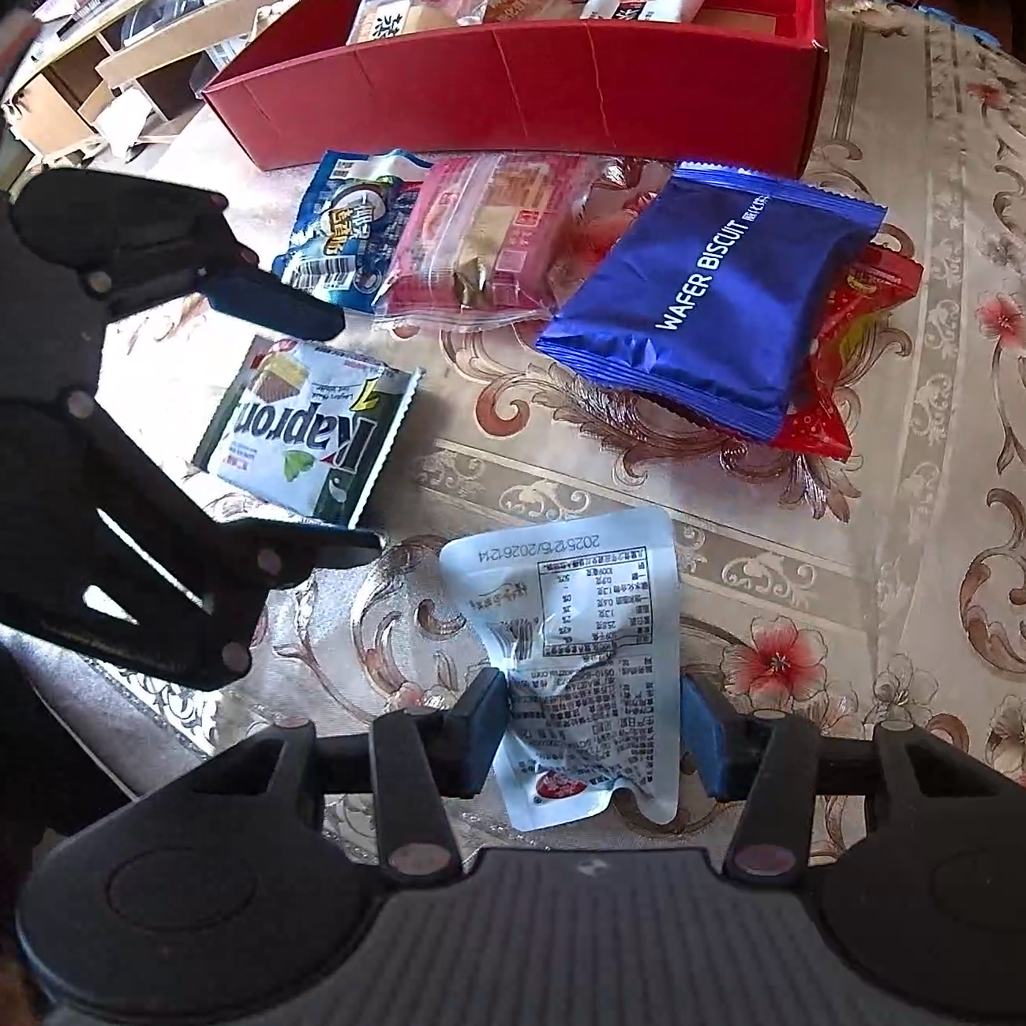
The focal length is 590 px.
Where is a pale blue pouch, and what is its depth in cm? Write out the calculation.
Position in the image: (586, 655)
Endpoints: (550, 522), (597, 813)
Apparent span = √((597 − 550)² + (813 − 522)²) = 295 px
Real span ≈ 7.5 cm
Distance = focal length × real span / apparent span = 590 × 7.5 / 295 = 15.0 cm
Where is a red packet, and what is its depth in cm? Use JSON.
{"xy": [862, 315], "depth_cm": 15.5}
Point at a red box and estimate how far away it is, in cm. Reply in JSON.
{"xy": [524, 86], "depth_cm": 17.2}
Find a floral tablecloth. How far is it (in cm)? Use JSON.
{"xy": [981, 490], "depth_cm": 15.9}
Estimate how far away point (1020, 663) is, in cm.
14.8
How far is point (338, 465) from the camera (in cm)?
17.0
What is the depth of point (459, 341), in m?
0.192
